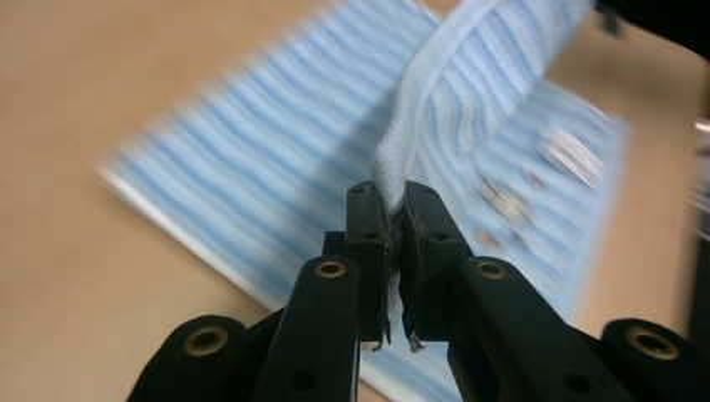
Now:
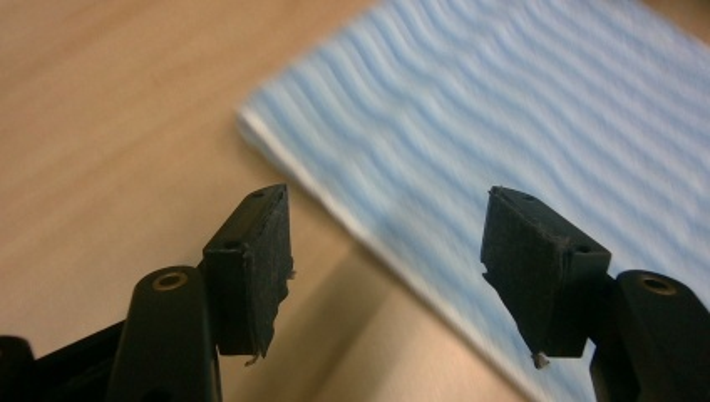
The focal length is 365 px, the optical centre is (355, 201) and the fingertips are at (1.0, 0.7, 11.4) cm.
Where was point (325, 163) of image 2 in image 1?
[192, 216]
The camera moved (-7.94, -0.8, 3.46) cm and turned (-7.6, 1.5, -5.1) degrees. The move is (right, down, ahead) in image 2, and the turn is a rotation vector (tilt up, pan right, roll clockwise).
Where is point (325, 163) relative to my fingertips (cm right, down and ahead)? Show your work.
Match in image 1: (192, 216)
Lens distortion: small
With the camera's turn undone = (192, 216) rotated by (7.6, -1.5, 5.1) degrees = (181, 152)
Shift in x = 181 - 325 = -144 px
Pixels from centre = 181 - 355 = -174 px
Depth = (focal length × move right - pixels from centre × move ahead) / shift = (365 × (-7.94) - (-174) × 3.46) / (-144) = (-2898.1 - (-602.04)) / (-144) = -2296.06 / (-144) = 15.9 cm
Right of the camera = (x - centre x) × depth / focal length = (325 - 355) × 15.9 / 365 = -1.3 cm
Down from the camera = (y - centre y) × depth / focal length = (163 - 201) × 15.9 / 365 = -1.7 cm
Offset = (right, down, depth) - fingertips = (-1.3, -1.7, 15.9) - (1.0, 0.7, 11.4) = (-2.3, -2.4, 4.5) cm
Between the fingers? no
